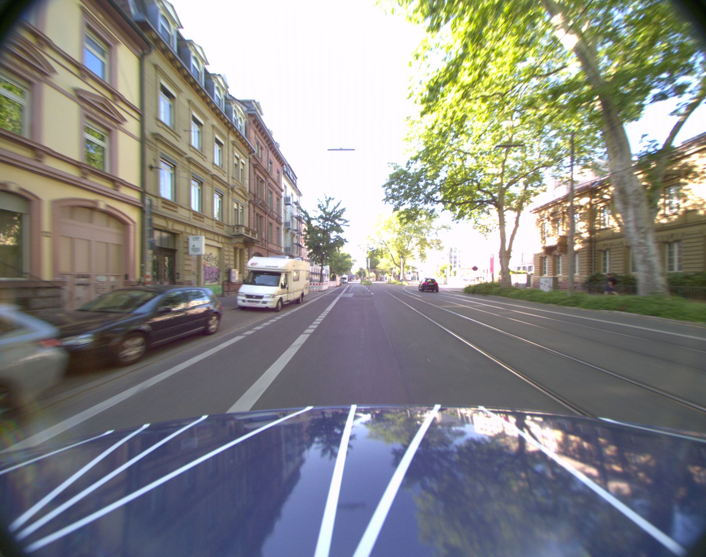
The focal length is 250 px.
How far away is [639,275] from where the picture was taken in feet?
33.9

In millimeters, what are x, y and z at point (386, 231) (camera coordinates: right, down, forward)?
(7911, -12287, 60975)

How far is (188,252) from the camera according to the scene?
46.8 feet

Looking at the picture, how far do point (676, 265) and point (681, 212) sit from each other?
3775 millimetres

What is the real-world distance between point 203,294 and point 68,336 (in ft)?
10.1

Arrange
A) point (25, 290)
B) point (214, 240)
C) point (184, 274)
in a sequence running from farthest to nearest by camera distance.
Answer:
1. point (214, 240)
2. point (184, 274)
3. point (25, 290)

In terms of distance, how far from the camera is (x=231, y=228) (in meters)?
18.9

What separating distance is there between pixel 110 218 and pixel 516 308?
19.0m

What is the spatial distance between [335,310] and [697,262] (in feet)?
80.3

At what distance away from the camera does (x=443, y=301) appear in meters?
15.9

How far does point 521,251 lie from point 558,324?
74.7 m

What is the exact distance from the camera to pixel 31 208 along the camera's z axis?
7.71 meters

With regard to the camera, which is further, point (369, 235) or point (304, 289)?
point (369, 235)

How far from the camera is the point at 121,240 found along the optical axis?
35.6 ft

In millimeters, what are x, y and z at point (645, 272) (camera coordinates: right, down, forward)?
(11888, -366, 10118)

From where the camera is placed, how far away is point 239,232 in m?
18.9

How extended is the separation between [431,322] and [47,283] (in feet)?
42.0

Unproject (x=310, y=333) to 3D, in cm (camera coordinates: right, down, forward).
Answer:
(-136, 163, 769)

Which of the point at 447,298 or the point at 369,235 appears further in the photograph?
the point at 369,235

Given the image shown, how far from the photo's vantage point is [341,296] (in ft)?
73.3

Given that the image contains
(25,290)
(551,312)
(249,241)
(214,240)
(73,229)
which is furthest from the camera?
(249,241)

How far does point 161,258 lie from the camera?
514 inches

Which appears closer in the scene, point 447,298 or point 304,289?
point 304,289
